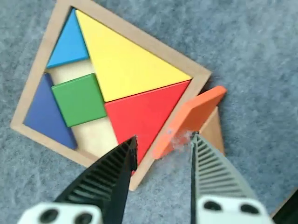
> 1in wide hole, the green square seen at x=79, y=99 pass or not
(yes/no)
No.
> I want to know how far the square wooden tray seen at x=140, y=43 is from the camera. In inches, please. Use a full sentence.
The z-distance from the camera to the square wooden tray seen at x=140, y=43 is 5.9in.
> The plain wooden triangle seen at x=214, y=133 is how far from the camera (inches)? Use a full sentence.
The distance from the camera to the plain wooden triangle seen at x=214, y=133 is 6.5in.
